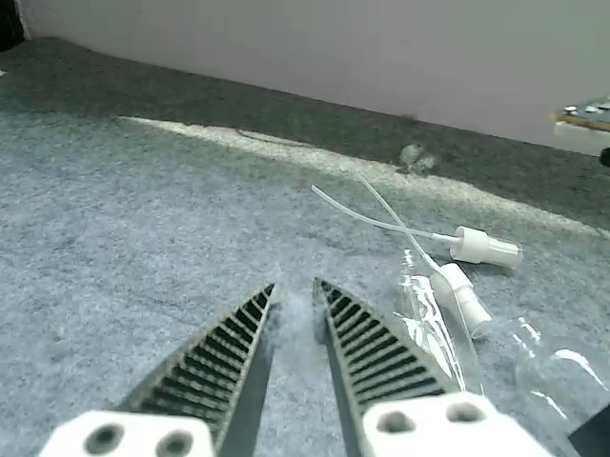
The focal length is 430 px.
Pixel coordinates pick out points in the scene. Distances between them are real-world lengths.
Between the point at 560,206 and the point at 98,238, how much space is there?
34.9cm

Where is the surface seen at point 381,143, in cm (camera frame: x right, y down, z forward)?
(7.2, -7.9, 40.1)

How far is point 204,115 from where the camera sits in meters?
0.41

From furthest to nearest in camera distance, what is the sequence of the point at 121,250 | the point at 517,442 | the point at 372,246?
1. the point at 372,246
2. the point at 121,250
3. the point at 517,442

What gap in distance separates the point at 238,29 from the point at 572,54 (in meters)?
0.31

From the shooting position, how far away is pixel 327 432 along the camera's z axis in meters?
0.20

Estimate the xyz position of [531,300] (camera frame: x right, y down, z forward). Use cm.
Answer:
(14.2, 4.6, 27.2)

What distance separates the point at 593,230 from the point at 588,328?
0.10 metres

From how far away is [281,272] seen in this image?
0.27 meters

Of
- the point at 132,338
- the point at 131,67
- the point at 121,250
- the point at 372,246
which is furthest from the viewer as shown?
the point at 131,67

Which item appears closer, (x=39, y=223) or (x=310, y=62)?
(x=39, y=223)

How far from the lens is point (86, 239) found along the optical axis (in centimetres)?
27.8

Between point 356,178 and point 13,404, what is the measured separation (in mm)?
266

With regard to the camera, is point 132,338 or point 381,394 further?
point 132,338

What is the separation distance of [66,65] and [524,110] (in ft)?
1.55

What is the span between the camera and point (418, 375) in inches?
3.59

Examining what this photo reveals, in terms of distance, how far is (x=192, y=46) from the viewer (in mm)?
465

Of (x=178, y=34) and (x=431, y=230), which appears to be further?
(x=178, y=34)

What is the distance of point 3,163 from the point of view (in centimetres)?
32.9

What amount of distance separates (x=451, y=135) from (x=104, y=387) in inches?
14.27

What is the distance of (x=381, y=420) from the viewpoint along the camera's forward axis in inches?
3.08

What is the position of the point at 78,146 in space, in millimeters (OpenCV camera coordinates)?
(-186, -67, 355)

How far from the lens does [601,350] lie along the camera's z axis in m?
0.25
